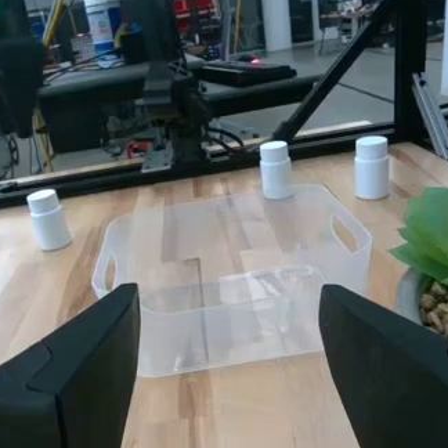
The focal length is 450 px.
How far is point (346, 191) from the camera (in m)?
0.68
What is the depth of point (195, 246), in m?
0.52
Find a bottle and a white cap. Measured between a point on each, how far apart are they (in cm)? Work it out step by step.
Bottle: pixel (46, 209), depth: about 59.1 cm
White cap: pixel (369, 154), depth: about 62.7 cm
Gap across the image: about 44.9 cm
Depth gap = 62.7 - 59.1 = 3.6 cm
Straight-line distance = sqrt(gap across the image^2 + depth gap^2) = sqrt(44.9^2 + 3.6^2) = 45.0 cm
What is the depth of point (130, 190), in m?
0.81
